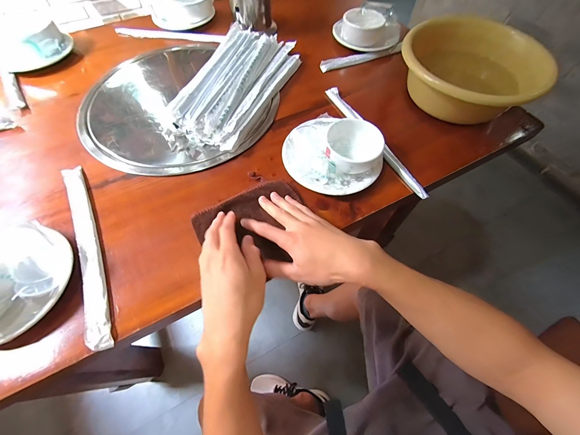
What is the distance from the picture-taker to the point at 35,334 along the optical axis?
31.7 cm

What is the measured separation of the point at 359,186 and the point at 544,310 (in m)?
1.304

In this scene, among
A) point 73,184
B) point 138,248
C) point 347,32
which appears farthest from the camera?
point 347,32

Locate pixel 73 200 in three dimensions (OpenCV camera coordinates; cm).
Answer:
(-33.5, -2.7, 39.8)

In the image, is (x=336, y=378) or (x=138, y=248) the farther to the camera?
(x=336, y=378)

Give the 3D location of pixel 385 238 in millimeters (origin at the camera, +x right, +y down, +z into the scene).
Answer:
(358, 80, 968)

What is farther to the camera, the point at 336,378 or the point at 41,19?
the point at 41,19

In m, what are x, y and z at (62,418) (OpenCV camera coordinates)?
(-0.737, 0.651, 0.834)

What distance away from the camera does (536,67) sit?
0.463 metres

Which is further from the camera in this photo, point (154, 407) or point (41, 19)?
point (41, 19)

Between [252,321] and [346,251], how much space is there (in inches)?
5.10

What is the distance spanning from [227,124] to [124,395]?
0.971 meters

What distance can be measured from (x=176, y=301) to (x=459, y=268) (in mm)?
1321

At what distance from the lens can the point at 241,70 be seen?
493mm

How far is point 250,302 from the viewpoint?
270 millimetres

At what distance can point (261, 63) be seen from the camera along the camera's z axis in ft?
1.710

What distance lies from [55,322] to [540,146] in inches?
72.08

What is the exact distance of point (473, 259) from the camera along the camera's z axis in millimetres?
1216

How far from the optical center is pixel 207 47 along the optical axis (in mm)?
585

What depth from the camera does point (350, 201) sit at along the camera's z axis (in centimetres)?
40.8

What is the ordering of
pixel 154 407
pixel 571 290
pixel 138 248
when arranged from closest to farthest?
pixel 138 248, pixel 154 407, pixel 571 290

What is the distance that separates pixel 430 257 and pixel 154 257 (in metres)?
1.269

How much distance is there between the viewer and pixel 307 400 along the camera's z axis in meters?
0.745
